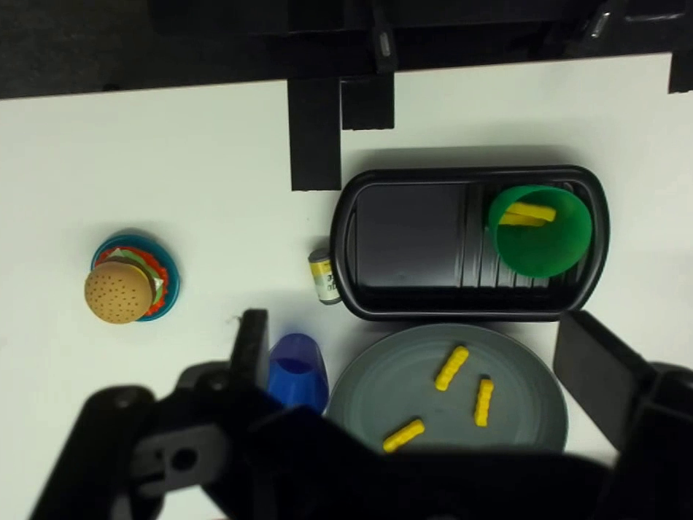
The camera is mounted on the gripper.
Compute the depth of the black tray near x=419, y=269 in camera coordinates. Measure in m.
Around 0.553 m.
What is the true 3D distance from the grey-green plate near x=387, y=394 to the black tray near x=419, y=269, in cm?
It's about 15.3 cm.
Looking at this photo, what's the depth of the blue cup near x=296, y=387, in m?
0.518 m.
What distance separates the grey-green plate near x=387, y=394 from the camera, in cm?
Somewhere near 60.2 cm.
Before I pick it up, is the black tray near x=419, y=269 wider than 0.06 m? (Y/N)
Y.
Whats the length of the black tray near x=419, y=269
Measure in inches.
It comes to about 10.1 in.
